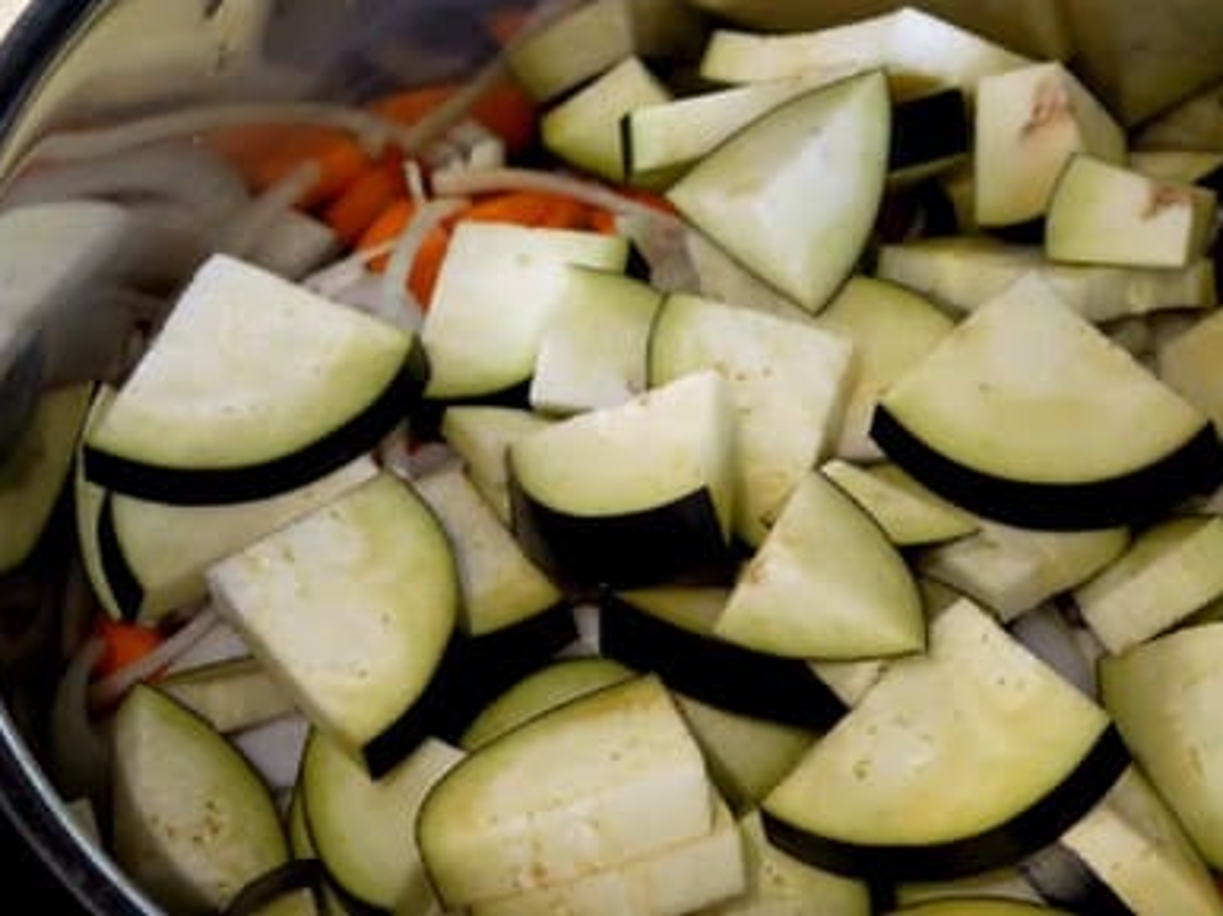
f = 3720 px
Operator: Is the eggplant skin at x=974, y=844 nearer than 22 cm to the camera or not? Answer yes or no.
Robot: No
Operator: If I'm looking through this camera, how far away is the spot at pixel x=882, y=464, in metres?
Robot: 0.593 m
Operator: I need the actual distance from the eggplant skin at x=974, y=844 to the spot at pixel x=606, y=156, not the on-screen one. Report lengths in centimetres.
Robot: 14.4 cm
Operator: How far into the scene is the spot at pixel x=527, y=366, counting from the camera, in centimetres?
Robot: 60.3 cm
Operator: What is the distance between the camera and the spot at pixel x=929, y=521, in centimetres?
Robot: 58.3 cm
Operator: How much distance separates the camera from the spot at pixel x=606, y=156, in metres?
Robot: 0.631 m
